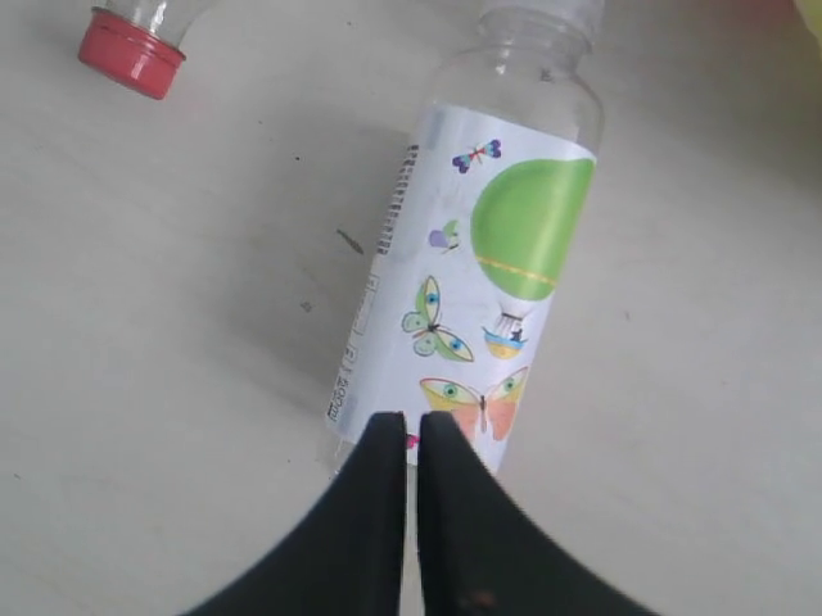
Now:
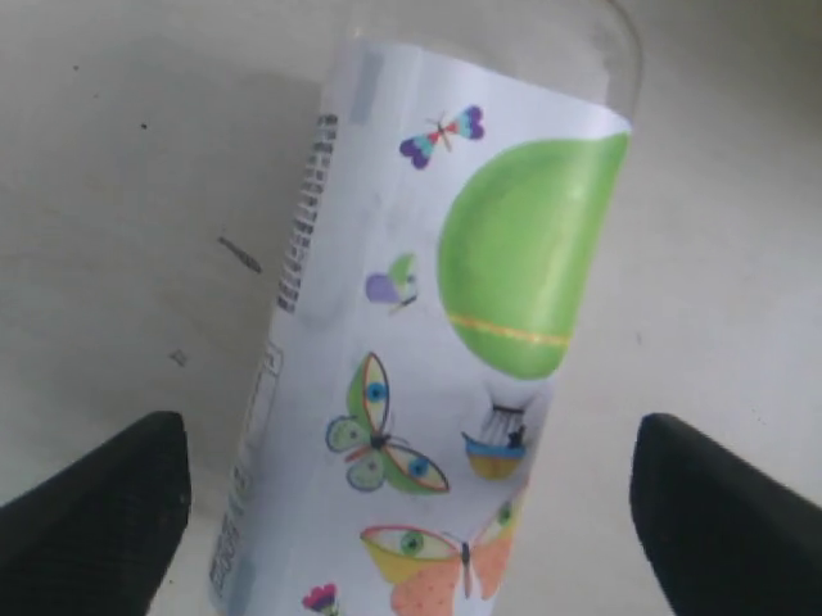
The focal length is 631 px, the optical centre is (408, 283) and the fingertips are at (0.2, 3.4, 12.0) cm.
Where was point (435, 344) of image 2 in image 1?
[468, 273]
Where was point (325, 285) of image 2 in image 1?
[406, 237]
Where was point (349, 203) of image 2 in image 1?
[422, 192]
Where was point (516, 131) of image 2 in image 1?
[520, 154]
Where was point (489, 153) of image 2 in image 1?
[504, 165]
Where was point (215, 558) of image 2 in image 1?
[331, 402]
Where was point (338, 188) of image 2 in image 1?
[416, 184]
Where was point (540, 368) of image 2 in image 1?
[533, 295]
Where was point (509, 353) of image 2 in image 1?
[513, 282]
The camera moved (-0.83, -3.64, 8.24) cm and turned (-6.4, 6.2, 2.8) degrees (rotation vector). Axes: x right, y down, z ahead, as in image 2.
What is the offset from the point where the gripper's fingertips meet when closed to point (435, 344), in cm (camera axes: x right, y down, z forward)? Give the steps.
Match in image 1: (468, 273)
Lens distortion: small
Without the rotation = (468, 273) rotated by (6.4, -6.2, -2.8) degrees = (397, 201)
Shift in y = 201 - 344 = -143 px
Pixels from centre = 201 - 283 = -82 px
Depth = (focal length * move down - pixels from centre * move ahead) / shift = (631 * (-3.64) - (-82) * 8.24) / (-143) = (-2296.84 - (-675.68)) / (-143) = -1621.16 / (-143) = 11.3 cm
Right of the camera = (x - centre x) * depth / focal length = (435 - 408) * 11.3 / 631 = 0.5 cm
Down from the camera = (y - centre y) * depth / focal length = (344 - 283) * 11.3 / 631 = 1.1 cm
From the fingertips = (right, down, depth) - fingertips = (0.5, 1.1, 11.3) - (0.2, 3.4, 12.0) = (0.3, -2.3, -0.7) cm
If I closed now, would that point be between the fingertips? no
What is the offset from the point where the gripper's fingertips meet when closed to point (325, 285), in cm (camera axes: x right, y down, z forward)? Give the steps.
Match in image 1: (406, 237)
Lens distortion: small
Without the rotation = (406, 237) rotated by (6.4, -6.2, -2.8) degrees = (333, 167)
Shift in y = 167 - 285 = -118 px
Pixels from centre = 167 - 283 = -116 px
Depth = (focal length * move down - pixels from centre * move ahead) / shift = (631 * (-3.64) - (-116) * 8.24) / (-118) = (-2296.84 - (-955.84)) / (-118) = -1341 / (-118) = 11.4 cm
Right of the camera = (x - centre x) * depth / focal length = (325 - 408) * 11.4 / 631 = -1.5 cm
Down from the camera = (y - centre y) * depth / focal length = (285 - 283) * 11.4 / 631 = 0.0 cm
From the fingertips = (right, down, depth) - fingertips = (-1.5, 0.0, 11.4) - (0.2, 3.4, 12.0) = (-1.7, -3.4, -0.6) cm
If I closed now, would that point be between the fingertips? no
